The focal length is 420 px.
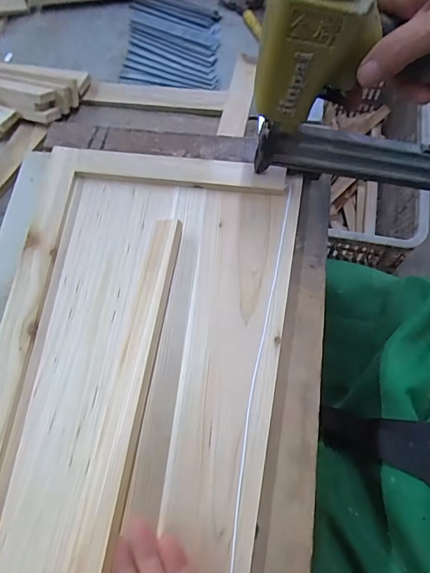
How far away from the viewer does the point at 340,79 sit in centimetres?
30.5

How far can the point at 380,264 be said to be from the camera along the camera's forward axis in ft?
2.938

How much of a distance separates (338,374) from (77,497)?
290 mm

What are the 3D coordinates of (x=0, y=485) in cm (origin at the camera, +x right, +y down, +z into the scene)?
(-15.5, 14.4, 30.6)

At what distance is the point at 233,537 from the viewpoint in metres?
0.288

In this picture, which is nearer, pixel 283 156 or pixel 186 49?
pixel 283 156

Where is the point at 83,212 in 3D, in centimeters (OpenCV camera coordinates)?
(-12.5, -7.0, 40.0)

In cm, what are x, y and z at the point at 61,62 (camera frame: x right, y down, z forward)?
(-18.6, -27.1, 51.1)

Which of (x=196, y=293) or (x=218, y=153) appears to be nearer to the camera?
(x=196, y=293)

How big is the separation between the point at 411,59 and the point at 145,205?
0.240 m

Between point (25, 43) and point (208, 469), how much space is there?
53.1 centimetres

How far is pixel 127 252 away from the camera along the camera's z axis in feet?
1.244

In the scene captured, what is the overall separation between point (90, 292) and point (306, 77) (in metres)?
0.239

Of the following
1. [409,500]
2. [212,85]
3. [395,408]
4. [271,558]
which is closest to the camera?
[271,558]

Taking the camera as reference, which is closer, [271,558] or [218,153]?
[271,558]

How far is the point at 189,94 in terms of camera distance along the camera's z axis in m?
0.462

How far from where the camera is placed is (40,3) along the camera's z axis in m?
0.536

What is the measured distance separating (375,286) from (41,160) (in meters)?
0.384

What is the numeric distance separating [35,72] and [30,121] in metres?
0.062

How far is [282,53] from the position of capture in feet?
0.921

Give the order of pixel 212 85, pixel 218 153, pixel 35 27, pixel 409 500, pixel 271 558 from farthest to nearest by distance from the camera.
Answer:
pixel 35 27 → pixel 212 85 → pixel 218 153 → pixel 409 500 → pixel 271 558

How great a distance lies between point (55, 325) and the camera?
13.89 inches

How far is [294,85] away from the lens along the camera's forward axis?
0.976 feet
